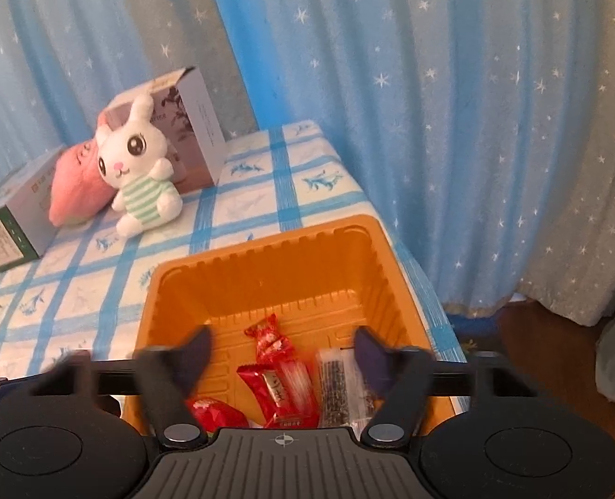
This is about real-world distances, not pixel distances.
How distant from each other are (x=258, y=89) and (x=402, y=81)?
0.971ft

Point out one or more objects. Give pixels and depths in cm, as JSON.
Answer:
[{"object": "tray", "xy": [266, 253], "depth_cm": 31.7}]

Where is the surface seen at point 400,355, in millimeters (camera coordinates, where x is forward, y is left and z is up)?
(96, -27, -31)

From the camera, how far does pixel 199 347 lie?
0.368 feet

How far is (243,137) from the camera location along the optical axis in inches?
27.09

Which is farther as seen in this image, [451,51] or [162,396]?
[451,51]

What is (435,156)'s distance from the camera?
2.214 feet

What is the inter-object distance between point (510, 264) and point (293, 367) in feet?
3.072

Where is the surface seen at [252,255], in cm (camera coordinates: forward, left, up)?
(31.7, 5.0, -0.5)

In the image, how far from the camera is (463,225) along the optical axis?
831 mm

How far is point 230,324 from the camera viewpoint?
0.334 metres

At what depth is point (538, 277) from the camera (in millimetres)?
993

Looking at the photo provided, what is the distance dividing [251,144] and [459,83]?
43.1 cm

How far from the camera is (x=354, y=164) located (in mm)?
740

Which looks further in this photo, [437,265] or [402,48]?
[437,265]

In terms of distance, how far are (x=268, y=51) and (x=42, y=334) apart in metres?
0.646

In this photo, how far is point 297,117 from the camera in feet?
2.312

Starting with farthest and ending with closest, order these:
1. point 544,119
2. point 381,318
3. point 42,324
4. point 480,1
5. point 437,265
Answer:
point 437,265 → point 544,119 → point 480,1 → point 42,324 → point 381,318
